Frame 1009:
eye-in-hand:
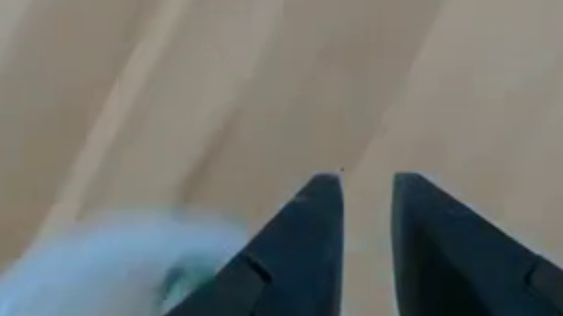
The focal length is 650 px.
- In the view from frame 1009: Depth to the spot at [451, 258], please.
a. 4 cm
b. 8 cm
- b
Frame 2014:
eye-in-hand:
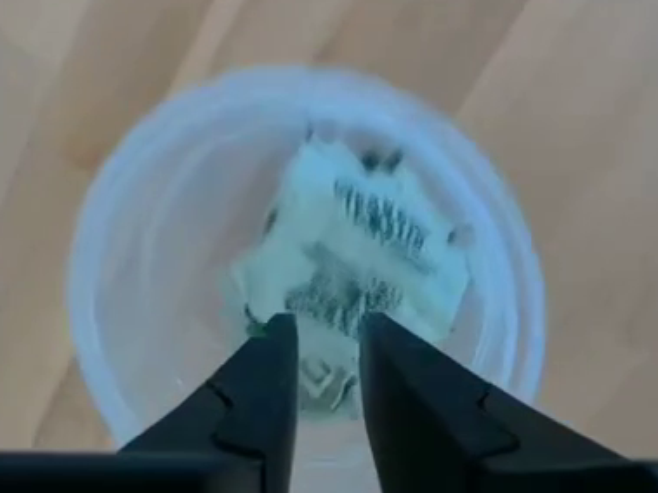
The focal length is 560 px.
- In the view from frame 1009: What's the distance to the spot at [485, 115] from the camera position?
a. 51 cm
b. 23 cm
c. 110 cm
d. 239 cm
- b
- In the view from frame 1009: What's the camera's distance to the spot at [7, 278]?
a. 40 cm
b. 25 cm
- b
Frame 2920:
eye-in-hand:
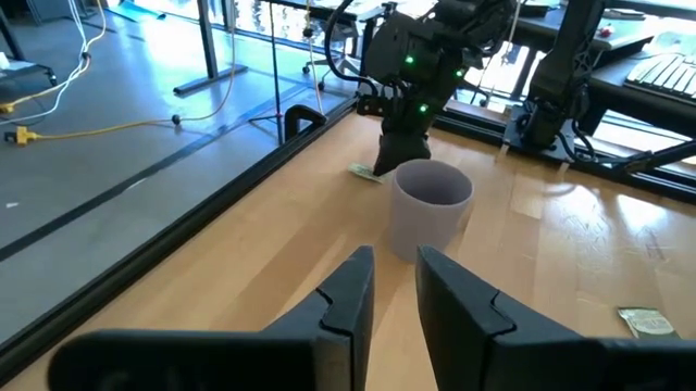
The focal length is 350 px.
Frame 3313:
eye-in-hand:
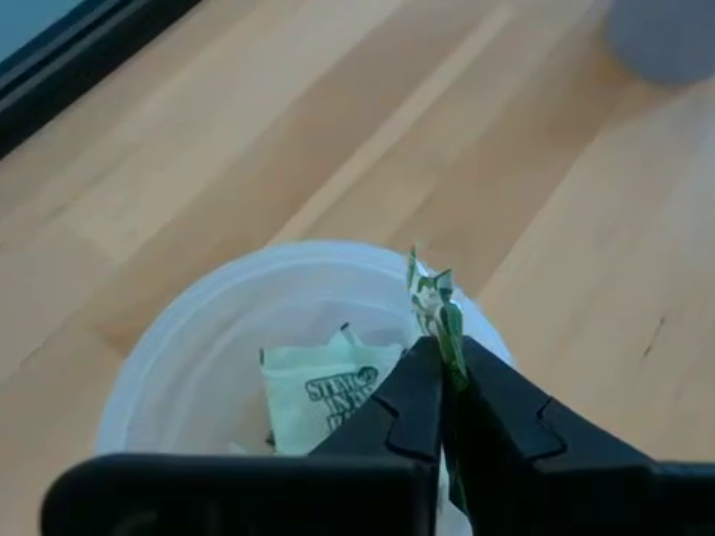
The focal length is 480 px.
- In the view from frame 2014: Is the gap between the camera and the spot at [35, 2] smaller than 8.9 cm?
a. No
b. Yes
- a
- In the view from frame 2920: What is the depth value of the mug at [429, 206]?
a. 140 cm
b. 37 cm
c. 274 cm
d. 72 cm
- b
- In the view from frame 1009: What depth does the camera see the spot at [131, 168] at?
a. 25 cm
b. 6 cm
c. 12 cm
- a
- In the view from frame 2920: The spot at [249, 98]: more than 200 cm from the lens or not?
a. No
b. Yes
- b
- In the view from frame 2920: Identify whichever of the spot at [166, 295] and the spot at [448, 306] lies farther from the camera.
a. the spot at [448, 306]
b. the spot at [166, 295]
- b
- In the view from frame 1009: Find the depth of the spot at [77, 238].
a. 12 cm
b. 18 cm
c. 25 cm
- c
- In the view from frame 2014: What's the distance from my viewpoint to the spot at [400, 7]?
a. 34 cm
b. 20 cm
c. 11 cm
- b
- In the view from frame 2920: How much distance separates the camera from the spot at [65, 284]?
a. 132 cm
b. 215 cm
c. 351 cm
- a
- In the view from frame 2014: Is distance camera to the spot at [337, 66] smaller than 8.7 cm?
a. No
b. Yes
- a
